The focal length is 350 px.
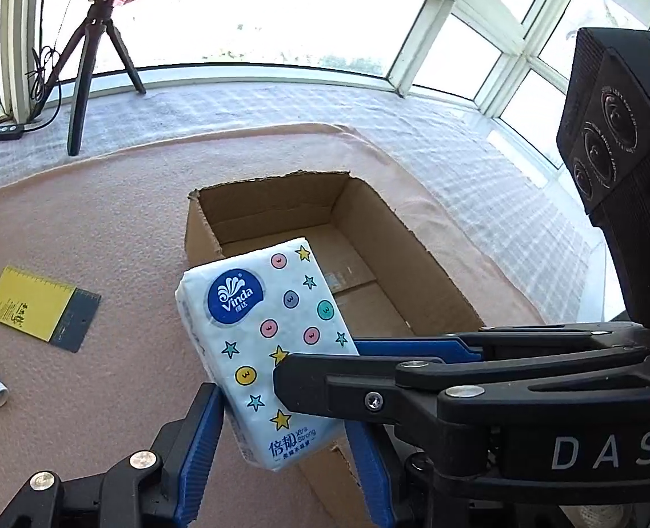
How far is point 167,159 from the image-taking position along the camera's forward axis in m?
0.352

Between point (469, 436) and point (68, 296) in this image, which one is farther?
point (68, 296)

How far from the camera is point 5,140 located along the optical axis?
0.942ft

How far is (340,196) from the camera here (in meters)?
0.350

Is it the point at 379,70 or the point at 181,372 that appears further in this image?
the point at 379,70

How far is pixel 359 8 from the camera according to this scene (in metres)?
0.651

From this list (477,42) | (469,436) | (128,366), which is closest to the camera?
(469,436)

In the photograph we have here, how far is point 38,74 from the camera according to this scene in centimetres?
28.0

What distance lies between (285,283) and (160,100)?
464 mm

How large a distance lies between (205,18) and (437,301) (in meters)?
0.568

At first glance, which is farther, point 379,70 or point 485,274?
point 379,70

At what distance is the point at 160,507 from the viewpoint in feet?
0.187

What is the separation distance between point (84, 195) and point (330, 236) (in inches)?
9.81

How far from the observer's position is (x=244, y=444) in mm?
105

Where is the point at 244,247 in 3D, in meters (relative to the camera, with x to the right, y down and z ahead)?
(-0.070, -0.015, 0.301)

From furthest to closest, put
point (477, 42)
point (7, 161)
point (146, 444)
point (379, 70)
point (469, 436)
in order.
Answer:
point (477, 42), point (379, 70), point (7, 161), point (146, 444), point (469, 436)

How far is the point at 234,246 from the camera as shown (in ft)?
0.975

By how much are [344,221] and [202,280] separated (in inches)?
10.12

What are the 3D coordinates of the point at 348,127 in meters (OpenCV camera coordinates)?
(0.043, -0.231, 0.564)

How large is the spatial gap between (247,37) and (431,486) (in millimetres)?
704

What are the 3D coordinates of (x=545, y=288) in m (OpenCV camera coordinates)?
(0.377, 0.032, 0.515)

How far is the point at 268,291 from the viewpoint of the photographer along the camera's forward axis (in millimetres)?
120

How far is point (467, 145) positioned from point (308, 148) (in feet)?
1.865
